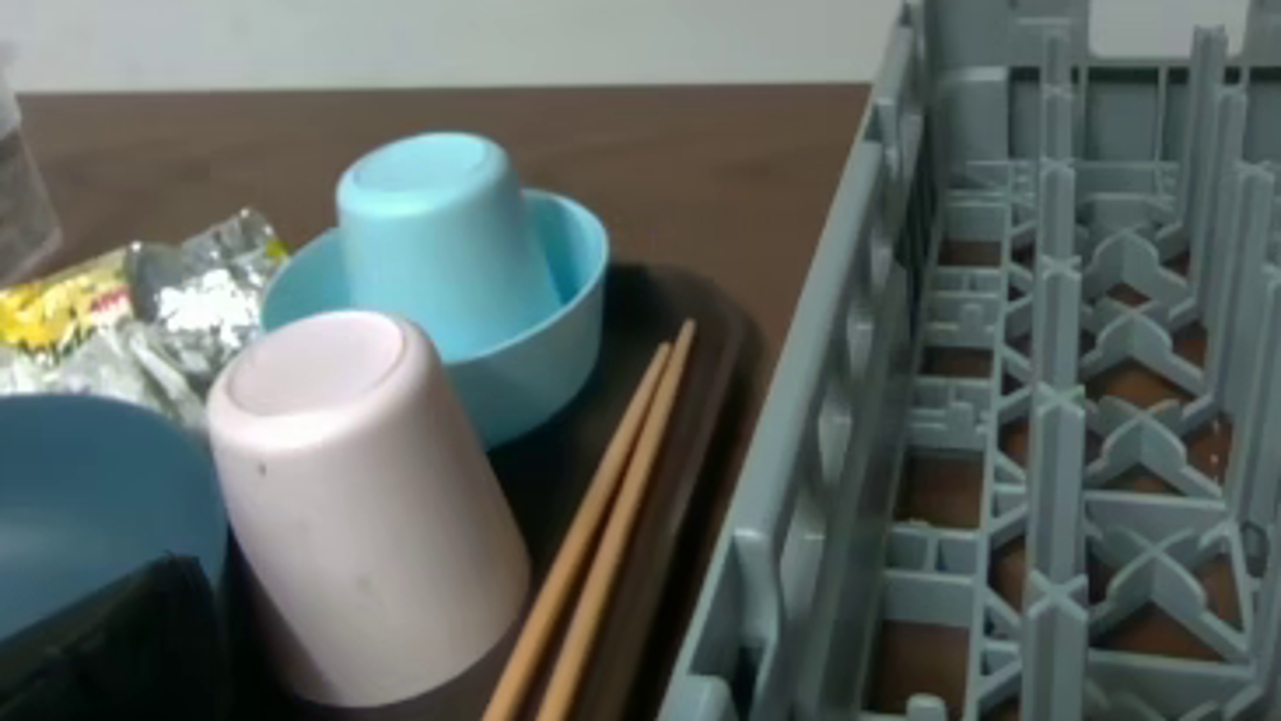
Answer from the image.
The physical width of the white cup at (376, 533) comes out to 62 mm.
Along the camera's viewing axis, the white cup at (376, 533) is 270 mm out.
The maximum extent of the white cup at (376, 533) is roughly 99 mm.
